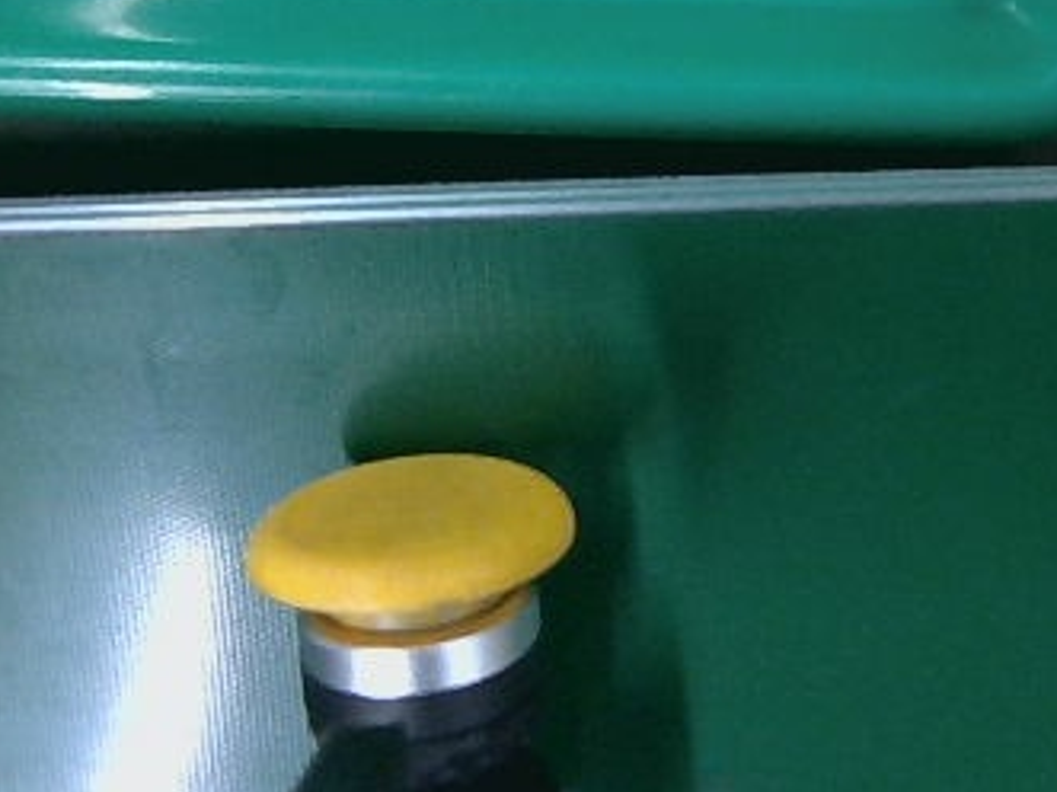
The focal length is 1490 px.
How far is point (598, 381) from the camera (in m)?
0.192
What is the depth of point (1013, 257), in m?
0.190
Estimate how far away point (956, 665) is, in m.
0.198
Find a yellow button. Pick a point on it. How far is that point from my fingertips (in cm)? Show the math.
Where the fingertips would meet: at (851, 749), depth ≈ 16.0 cm
Yellow button: at (403, 544), depth ≈ 17.3 cm
Ahead = object depth - fingertip depth = 17.3 - 16.0 = 1.3 cm
Right of the fingertips ≈ -5.1 cm
Down from the fingertips ≈ -1.9 cm
Total distance = √(ahead² + right² + down²) = √(1.3² + (-5.1)² + (-1.9)²) = 5.6 cm
